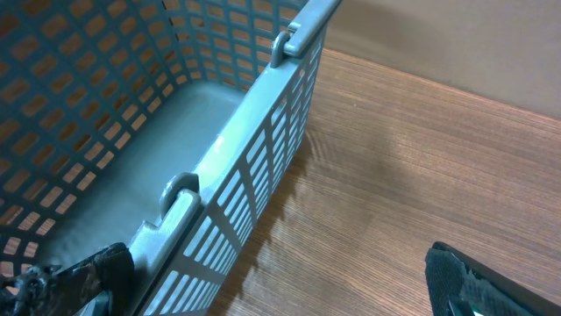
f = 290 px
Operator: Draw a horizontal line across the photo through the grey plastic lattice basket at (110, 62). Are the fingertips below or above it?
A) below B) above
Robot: A
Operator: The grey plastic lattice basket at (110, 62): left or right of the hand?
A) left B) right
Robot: A
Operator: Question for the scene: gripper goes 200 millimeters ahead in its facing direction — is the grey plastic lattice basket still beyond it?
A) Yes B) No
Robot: A
